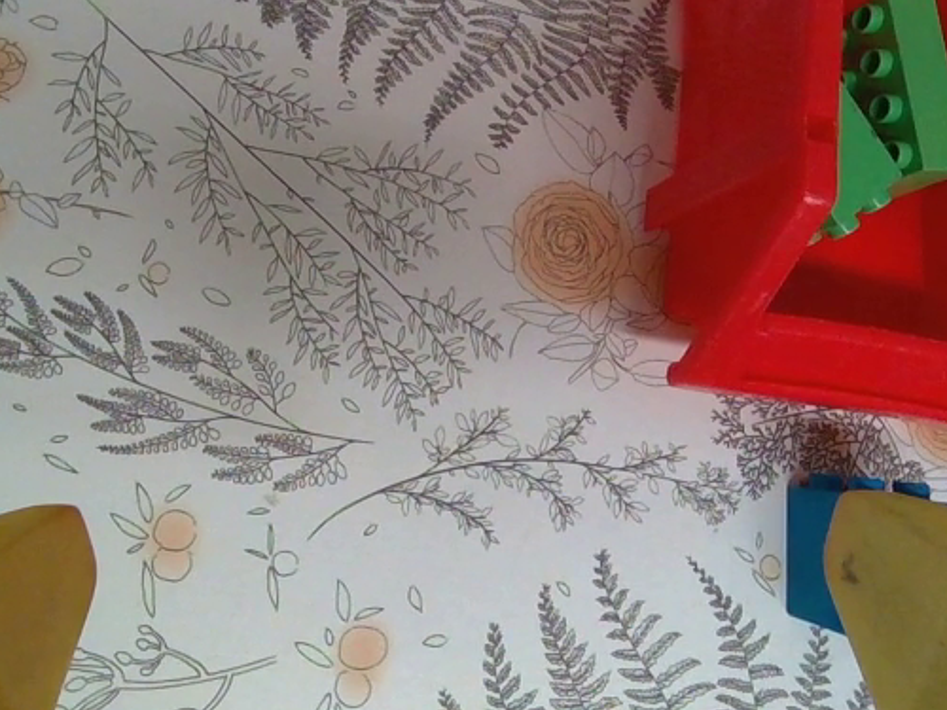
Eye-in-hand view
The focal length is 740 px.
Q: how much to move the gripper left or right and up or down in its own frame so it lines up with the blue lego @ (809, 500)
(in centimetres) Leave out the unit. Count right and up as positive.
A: +10.9, -9.0
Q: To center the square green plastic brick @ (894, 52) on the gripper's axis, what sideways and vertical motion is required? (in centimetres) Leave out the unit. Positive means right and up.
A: +14.4, +3.1
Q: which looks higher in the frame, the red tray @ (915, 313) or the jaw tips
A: the red tray @ (915, 313)
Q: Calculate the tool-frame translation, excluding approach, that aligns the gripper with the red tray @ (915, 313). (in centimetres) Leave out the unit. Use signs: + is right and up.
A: +16.2, -5.4
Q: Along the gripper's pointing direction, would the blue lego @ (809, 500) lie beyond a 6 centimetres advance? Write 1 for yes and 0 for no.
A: 1
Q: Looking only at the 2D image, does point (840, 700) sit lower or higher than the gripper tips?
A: lower
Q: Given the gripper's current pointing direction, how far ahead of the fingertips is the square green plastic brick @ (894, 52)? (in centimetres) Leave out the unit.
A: 17.5
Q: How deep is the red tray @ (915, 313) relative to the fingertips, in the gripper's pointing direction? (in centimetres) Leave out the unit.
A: 15.3
